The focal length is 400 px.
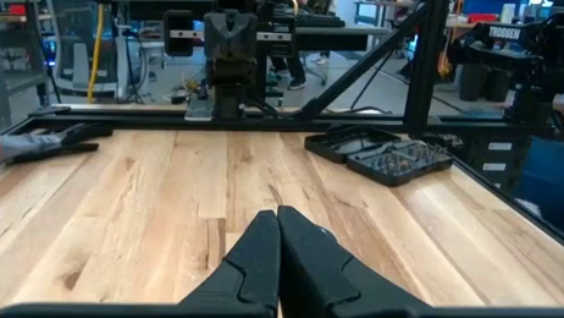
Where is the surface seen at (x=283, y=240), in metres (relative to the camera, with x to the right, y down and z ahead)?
(0.000, 0.017, 0.084)

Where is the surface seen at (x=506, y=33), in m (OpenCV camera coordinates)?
(0.323, -0.182, 0.605)

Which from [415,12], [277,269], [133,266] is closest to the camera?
[277,269]

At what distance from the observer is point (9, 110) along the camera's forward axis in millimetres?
2594

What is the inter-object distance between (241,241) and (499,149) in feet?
2.865

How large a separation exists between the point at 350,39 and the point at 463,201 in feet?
2.544

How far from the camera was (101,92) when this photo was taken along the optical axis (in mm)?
2442

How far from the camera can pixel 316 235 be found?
0.086 meters

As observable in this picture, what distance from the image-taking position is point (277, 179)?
1.895ft

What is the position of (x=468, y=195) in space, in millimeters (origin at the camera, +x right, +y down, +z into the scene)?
(252, 49, 566)

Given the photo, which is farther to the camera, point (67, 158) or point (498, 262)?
point (67, 158)

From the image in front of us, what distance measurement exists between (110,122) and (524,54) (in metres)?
0.683

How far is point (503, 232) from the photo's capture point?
0.478 meters

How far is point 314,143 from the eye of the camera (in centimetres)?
68.3

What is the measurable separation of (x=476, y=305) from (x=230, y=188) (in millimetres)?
311

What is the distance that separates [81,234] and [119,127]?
0.368 meters

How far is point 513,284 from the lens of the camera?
1.290 feet

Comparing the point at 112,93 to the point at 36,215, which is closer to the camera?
the point at 36,215

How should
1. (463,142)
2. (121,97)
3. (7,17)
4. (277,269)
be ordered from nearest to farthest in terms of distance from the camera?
(277,269), (463,142), (121,97), (7,17)

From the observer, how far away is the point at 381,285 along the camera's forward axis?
6.6 centimetres

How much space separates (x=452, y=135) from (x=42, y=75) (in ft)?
10.420

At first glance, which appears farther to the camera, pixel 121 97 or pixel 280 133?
pixel 121 97

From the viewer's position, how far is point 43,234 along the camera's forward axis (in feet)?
1.336
